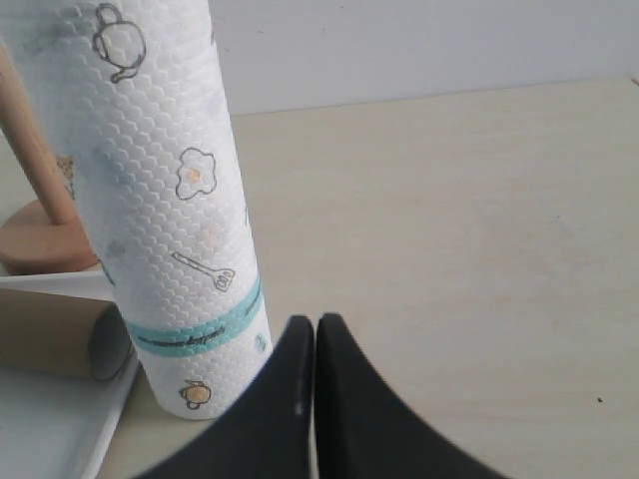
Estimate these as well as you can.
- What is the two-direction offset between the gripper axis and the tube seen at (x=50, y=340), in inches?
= left 6.5; down 4.3
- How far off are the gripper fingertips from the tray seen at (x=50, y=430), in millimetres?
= 267
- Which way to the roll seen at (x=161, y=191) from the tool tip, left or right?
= left
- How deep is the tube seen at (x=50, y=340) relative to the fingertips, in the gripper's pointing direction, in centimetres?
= 16.7
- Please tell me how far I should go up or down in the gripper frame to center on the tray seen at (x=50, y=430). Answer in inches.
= down 6.2
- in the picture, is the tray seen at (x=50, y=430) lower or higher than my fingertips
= lower
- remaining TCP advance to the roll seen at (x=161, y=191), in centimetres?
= 10.2
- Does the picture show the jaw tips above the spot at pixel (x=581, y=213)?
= no
